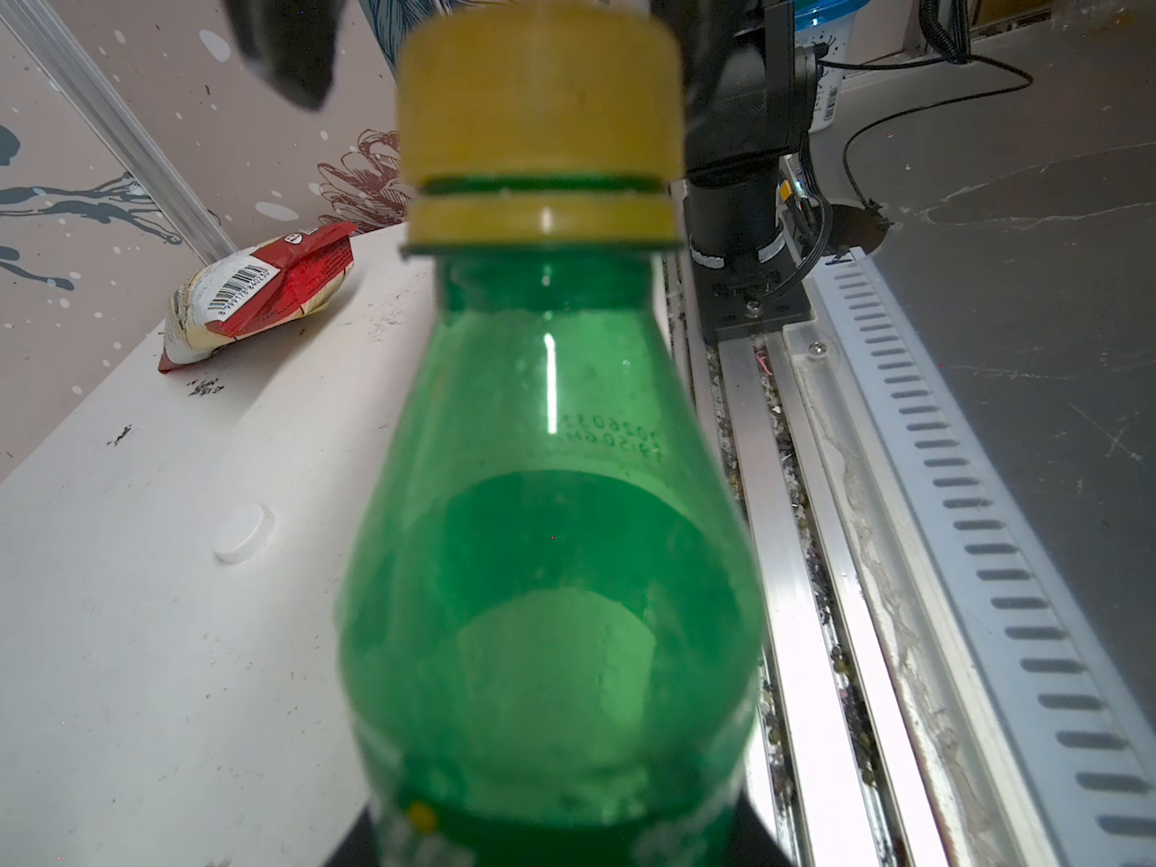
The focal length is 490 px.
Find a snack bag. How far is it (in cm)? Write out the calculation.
Pixel: (274, 281)
Endpoints: (237, 253), (269, 327)
Apparent span = √((269 - 237)² + (327 - 253)²) = 81 px
True span ≈ 7.5 cm
Distance from the camera = focal length · true span / apparent span = 490 · 7.5 / 81 = 45.4 cm
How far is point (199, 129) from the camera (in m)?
0.69
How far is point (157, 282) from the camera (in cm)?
73.4
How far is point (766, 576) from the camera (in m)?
0.23
